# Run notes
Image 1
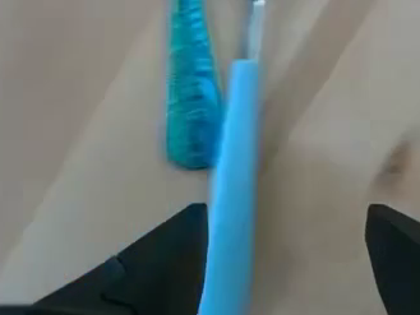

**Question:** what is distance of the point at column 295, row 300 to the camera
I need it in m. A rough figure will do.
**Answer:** About 0.14 m.

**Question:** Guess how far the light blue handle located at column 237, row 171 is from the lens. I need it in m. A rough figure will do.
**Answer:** Somewhere near 0.13 m.

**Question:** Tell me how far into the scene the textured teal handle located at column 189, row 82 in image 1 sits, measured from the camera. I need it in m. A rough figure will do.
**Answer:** It's roughly 0.13 m from the lens.

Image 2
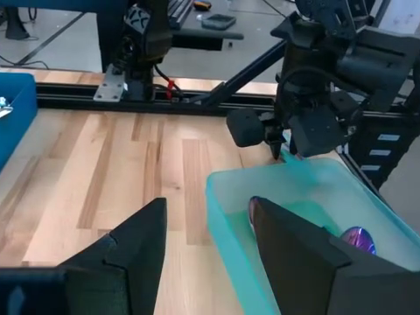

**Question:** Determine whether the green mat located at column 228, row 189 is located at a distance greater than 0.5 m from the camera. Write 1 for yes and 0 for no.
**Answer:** 0

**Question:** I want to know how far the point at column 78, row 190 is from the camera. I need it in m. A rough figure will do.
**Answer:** About 0.37 m from the camera.

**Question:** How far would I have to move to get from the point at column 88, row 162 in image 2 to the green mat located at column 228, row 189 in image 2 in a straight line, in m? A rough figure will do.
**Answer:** Roughly 0.22 m.

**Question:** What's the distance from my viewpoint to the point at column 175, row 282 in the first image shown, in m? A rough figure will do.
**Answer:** Approximately 0.08 m.

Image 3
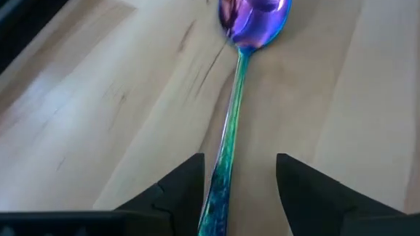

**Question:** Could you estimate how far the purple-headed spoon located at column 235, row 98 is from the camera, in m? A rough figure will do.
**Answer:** Around 0.13 m.

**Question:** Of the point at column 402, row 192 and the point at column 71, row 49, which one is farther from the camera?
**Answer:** Looks like the point at column 71, row 49.

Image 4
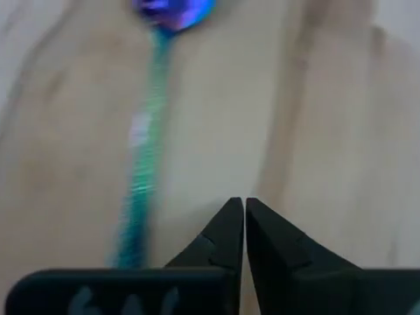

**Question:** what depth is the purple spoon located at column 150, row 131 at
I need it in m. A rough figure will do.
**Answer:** Roughly 0.11 m from the viewpoint.

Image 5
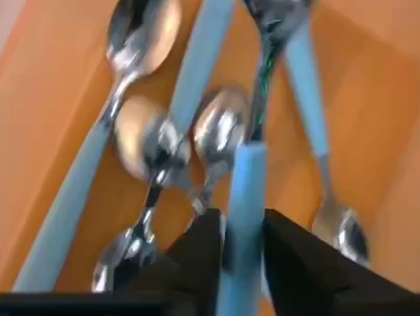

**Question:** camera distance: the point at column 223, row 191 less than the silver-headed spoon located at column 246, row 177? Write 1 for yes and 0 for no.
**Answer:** 0

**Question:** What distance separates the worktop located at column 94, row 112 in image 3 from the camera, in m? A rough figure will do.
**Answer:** Roughly 0.13 m.

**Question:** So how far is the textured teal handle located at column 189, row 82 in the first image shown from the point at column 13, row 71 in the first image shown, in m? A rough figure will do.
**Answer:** Best guess: 0.05 m.

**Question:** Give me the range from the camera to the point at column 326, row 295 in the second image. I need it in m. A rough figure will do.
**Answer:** It's roughly 0.06 m from the lens.

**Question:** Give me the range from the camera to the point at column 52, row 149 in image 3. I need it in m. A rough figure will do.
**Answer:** I'd estimate 0.13 m.

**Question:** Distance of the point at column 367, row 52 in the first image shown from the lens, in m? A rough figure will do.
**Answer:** Its depth is about 0.13 m.

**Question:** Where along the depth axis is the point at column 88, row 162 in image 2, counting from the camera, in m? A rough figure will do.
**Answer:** Looks like 0.41 m.

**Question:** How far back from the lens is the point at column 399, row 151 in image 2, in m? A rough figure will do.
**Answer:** 0.67 m or so.

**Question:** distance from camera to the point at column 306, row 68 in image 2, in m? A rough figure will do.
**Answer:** Depth: 0.33 m.

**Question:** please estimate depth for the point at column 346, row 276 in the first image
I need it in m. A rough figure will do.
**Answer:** Estimated at 0.14 m.

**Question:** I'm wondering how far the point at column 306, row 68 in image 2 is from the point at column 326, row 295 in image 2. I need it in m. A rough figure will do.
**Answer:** About 0.31 m apart.

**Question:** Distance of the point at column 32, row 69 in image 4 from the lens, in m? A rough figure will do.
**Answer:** It's roughly 0.11 m from the lens.

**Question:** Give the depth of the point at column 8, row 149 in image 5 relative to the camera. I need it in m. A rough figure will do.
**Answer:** It's about 0.15 m away.

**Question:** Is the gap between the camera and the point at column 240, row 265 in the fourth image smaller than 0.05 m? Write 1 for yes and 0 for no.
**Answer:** 0

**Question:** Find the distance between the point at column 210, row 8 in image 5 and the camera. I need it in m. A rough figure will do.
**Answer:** 0.16 m, roughly.

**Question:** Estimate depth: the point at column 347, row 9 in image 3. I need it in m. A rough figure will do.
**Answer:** Depth: 0.15 m.

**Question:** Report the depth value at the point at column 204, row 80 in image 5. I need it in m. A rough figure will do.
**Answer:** Depth: 0.16 m.

